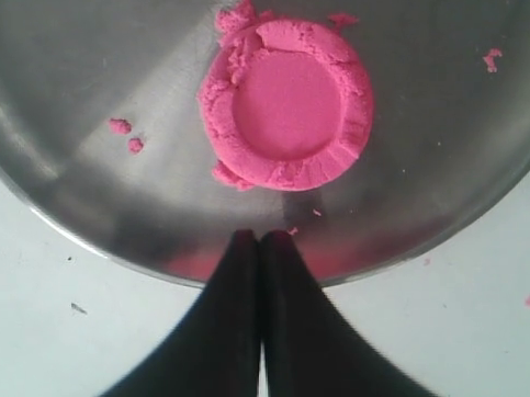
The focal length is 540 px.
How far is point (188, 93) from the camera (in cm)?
21.7
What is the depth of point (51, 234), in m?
0.228
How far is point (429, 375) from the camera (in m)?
0.228
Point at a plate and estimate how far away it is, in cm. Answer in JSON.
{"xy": [34, 20], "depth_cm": 21.6}
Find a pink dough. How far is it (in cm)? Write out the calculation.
Location: (284, 103)
Opposite edges: (203, 82), (371, 125)
Span in the image = sqrt((371 - 203)^2 + (125 - 82)^2) = 173 px
True span: about 6.2 cm
Depth = focal length * true span / span in the image = 540 * 6.2 / 173 = 19.4 cm
